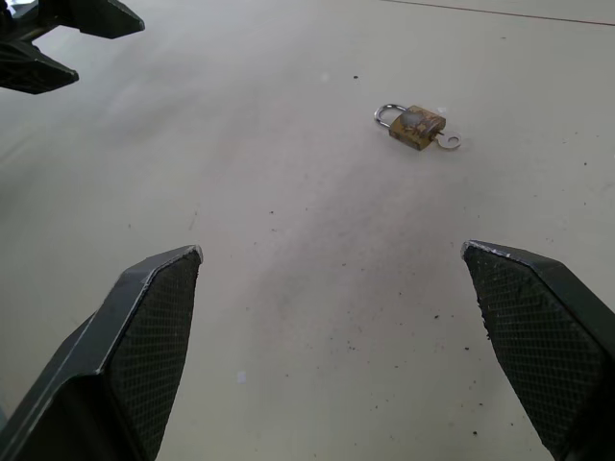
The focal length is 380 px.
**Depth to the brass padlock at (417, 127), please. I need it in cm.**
21.6

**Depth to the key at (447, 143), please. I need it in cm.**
20.8

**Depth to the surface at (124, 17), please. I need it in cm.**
26.4

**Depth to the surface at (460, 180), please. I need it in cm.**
19.4

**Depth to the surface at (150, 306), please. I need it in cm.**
6.9

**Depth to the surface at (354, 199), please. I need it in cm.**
20.9

